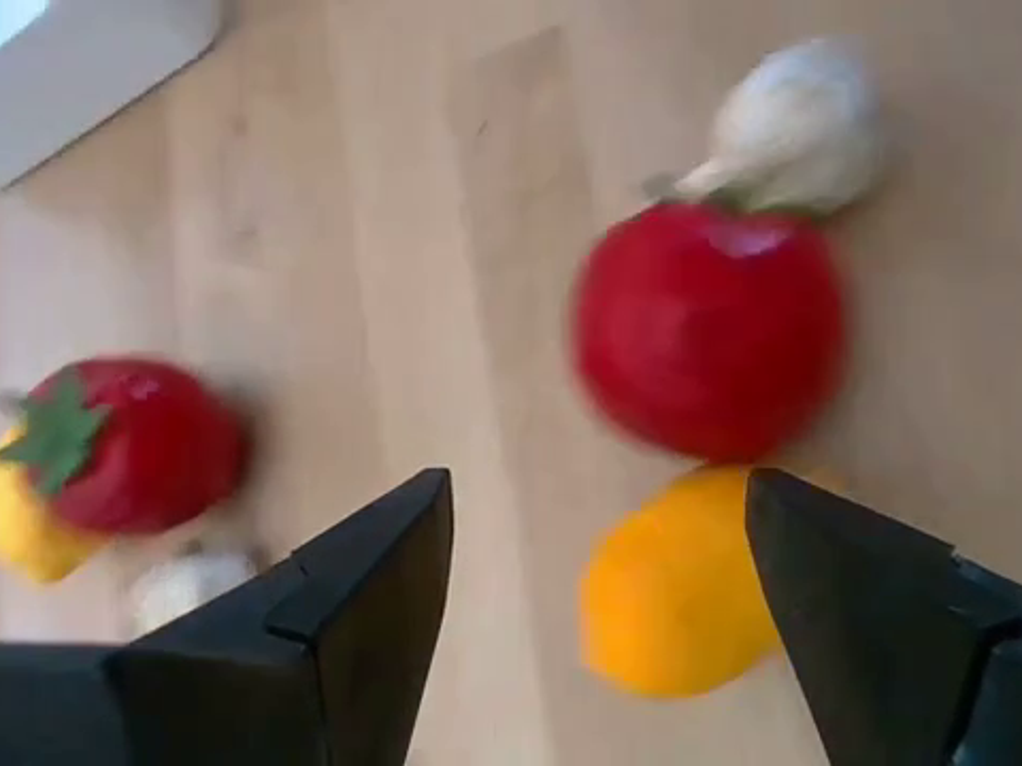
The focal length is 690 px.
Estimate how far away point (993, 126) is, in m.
0.186
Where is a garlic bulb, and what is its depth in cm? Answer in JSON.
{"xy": [797, 147], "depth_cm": 16.7}
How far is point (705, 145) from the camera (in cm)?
21.6
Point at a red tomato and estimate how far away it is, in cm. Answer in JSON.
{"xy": [705, 309], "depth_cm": 14.7}
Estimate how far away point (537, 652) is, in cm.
21.7
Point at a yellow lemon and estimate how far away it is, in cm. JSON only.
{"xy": [30, 541], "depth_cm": 25.7}
